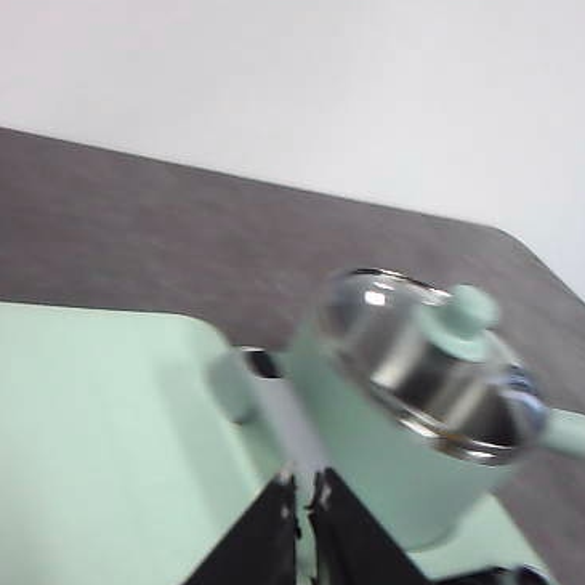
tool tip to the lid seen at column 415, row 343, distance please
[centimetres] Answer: 30.0 cm.
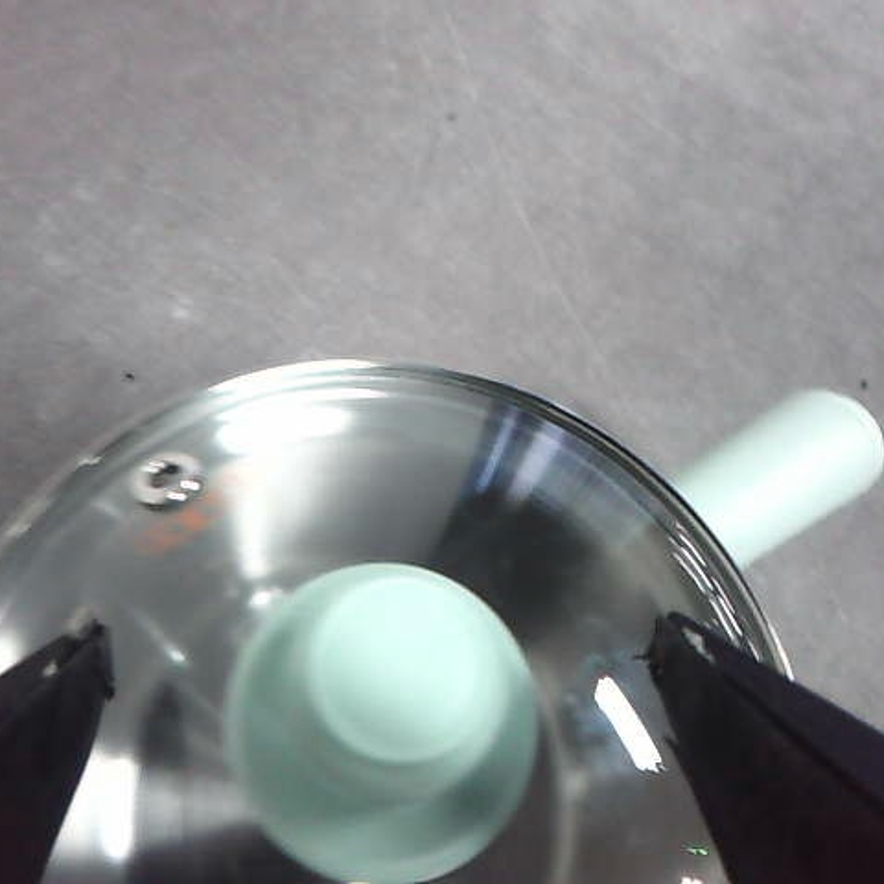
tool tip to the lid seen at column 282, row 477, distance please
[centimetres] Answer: 6.6 cm.
